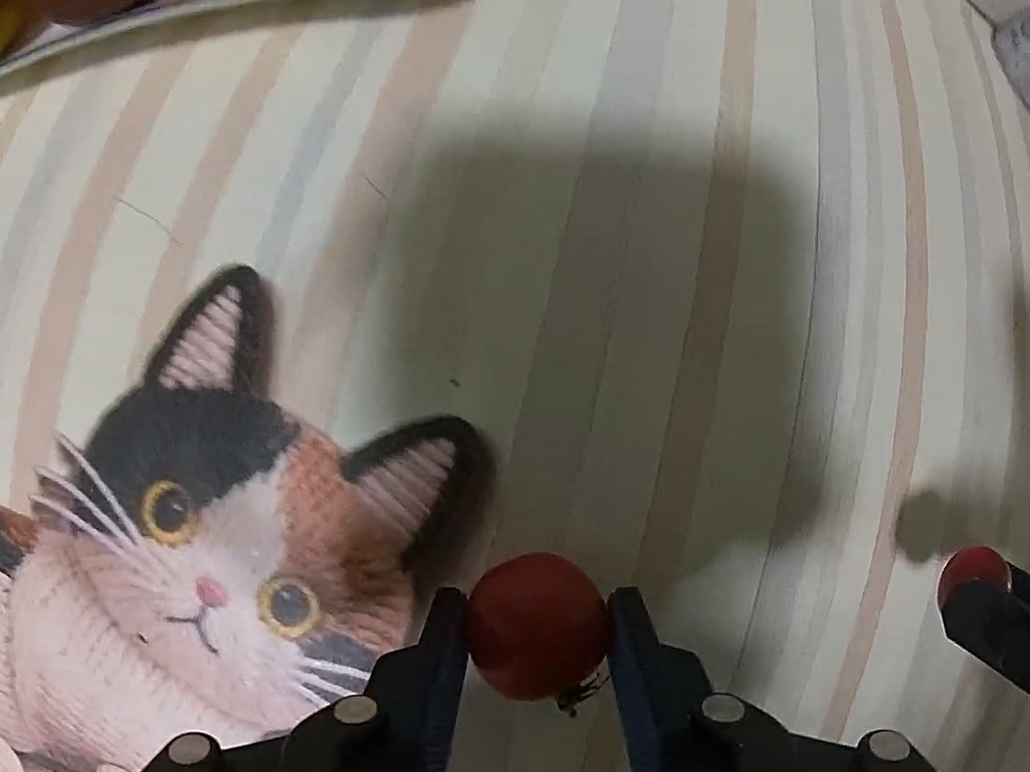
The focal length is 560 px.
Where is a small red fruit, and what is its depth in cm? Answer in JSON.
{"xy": [534, 626], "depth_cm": 10.4}
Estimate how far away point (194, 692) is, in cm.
11.8
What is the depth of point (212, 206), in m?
0.117
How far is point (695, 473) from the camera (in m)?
0.143
